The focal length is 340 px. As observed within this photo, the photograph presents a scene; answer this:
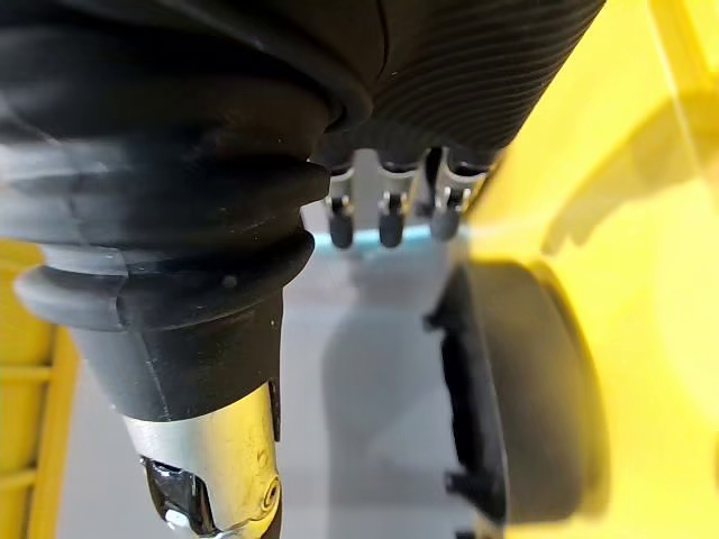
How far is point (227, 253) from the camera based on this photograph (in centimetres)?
5.6

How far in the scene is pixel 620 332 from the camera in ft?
0.384

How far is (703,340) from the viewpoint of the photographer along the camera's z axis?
9.5cm

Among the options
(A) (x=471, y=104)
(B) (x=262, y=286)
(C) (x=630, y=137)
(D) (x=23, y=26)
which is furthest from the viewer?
(C) (x=630, y=137)

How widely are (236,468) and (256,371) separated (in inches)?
1.15

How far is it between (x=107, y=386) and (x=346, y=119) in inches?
2.82

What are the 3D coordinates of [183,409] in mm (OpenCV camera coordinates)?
(-34, 25, 68)

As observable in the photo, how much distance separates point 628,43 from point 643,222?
0.067m

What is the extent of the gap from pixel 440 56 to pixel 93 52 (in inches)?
2.29

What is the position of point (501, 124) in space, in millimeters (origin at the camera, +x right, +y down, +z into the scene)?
(40, -43, 92)

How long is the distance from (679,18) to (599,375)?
127 mm

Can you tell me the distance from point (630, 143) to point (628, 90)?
1.9 centimetres

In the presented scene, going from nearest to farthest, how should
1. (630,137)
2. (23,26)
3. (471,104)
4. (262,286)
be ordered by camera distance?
(23,26) → (262,286) → (471,104) → (630,137)

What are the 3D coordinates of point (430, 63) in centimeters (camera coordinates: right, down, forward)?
(1.6, -4.4, 6.8)

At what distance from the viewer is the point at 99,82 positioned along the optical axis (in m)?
0.036

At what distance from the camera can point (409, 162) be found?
0.127m

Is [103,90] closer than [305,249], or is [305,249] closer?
[103,90]

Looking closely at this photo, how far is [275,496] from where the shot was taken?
0.101 metres

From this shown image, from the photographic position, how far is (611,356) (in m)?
0.120

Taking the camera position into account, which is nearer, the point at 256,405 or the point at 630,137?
the point at 256,405

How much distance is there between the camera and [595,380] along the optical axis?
127 mm

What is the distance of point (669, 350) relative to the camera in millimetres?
101

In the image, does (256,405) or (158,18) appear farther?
(256,405)
